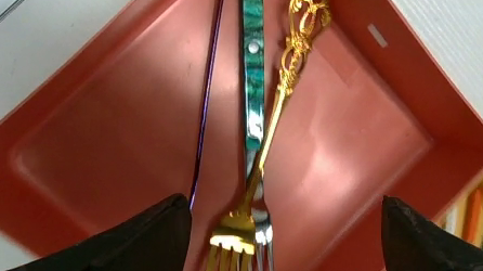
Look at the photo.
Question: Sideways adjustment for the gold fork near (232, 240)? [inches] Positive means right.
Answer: -1.4

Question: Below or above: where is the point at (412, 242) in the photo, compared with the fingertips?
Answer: below

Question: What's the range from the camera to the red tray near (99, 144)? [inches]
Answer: 9.1

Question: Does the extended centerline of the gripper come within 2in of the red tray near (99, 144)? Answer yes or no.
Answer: no

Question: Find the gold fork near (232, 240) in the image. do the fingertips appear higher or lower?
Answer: higher

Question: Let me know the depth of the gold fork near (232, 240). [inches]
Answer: 10.0

